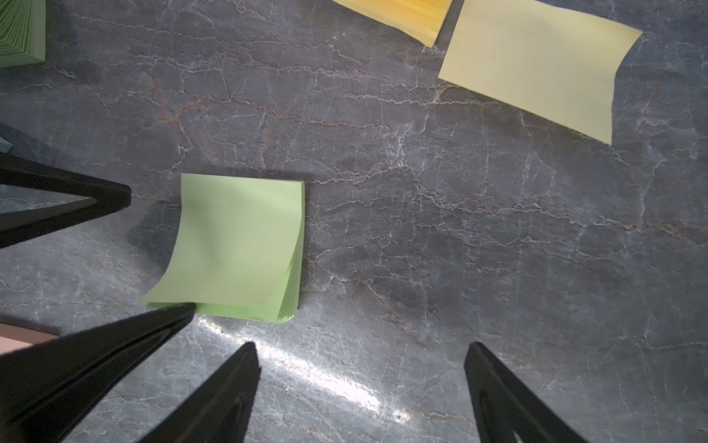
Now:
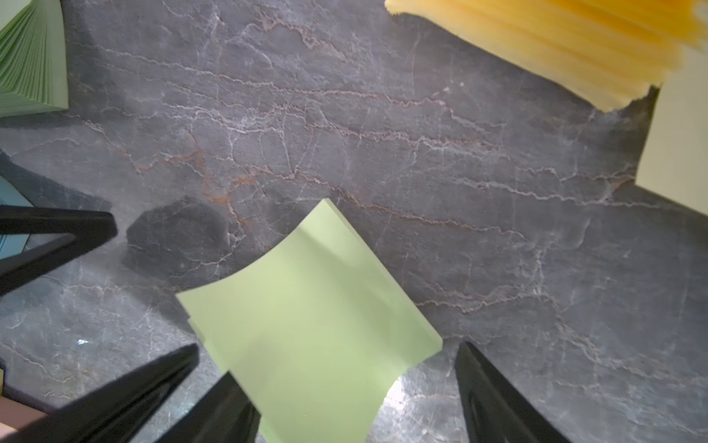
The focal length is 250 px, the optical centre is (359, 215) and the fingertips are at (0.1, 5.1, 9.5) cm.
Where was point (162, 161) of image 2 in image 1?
[125, 96]
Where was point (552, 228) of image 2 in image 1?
[406, 121]
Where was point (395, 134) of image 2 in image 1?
[302, 67]
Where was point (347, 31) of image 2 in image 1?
[267, 3]
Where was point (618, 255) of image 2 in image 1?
[447, 135]
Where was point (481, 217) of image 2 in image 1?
[361, 118]
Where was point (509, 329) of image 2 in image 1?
[385, 192]
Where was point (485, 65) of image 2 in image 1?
[357, 22]
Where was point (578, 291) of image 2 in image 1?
[425, 161]
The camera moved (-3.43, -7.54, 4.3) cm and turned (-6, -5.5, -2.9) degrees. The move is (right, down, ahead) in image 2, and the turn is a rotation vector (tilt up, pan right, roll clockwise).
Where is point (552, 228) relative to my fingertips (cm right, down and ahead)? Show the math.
Match in image 1: (406, 121)
Lens distortion: small, but non-square pixels can throw off triangulation
Depth by eye: about 10.6 cm
Right of the camera = (x - centre x) * depth / focal length = (552 - 359) * 10.6 / 250 = 8.2 cm
Down from the camera = (y - centre y) * depth / focal length = (228 - 215) * 10.6 / 250 = 0.6 cm
Offset = (right, down, depth) - fingertips = (8.2, 0.6, 10.6) - (0.1, 5.1, 9.5) = (8.1, -4.5, 1.1) cm
Between the fingers? no
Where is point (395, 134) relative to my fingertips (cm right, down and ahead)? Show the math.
Match in image 1: (302, 67)
Lens distortion: small, but non-square pixels can throw off triangulation
Depth by eye: about 11.6 cm
Right of the camera: about 1.6 cm
Down from the camera: about -3.5 cm
Offset = (right, down, depth) - fingertips = (1.6, -3.5, 11.6) - (0.1, 5.1, 9.5) = (1.5, -8.6, 2.1) cm
Between the fingers? no
